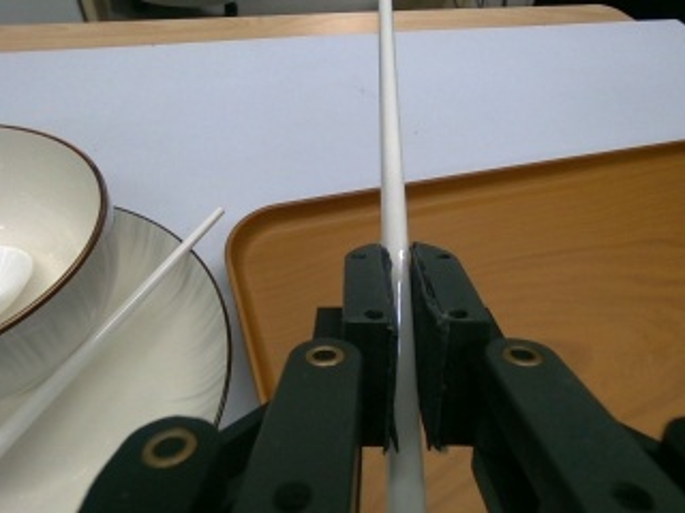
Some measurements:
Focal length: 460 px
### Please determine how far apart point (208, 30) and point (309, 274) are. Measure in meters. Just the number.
0.304

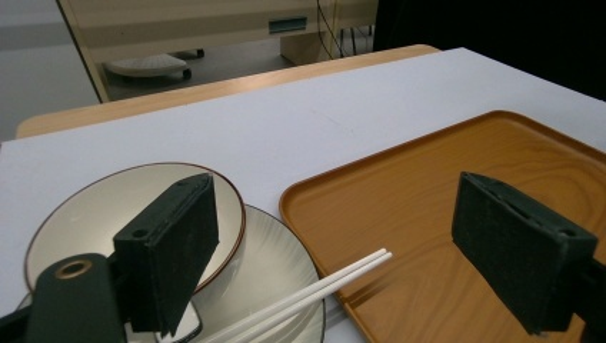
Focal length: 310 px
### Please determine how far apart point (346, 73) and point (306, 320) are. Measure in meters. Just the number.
0.439

